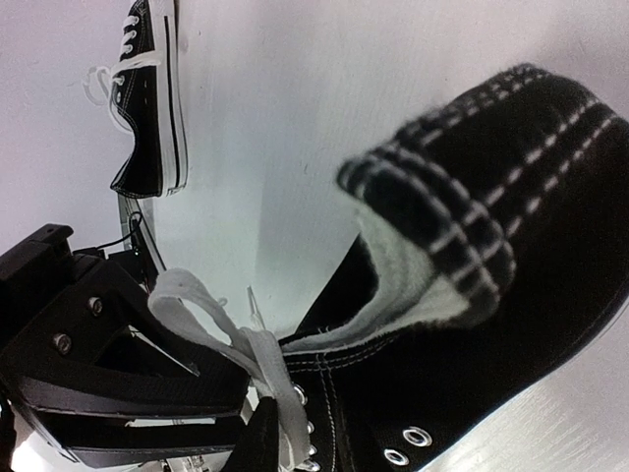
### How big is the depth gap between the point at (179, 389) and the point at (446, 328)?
2.7 cm

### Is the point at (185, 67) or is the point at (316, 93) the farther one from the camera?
The point at (185, 67)

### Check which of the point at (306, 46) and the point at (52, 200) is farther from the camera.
The point at (52, 200)

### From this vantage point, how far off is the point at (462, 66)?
8.3 cm

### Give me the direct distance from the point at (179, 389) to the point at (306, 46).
14.5 cm

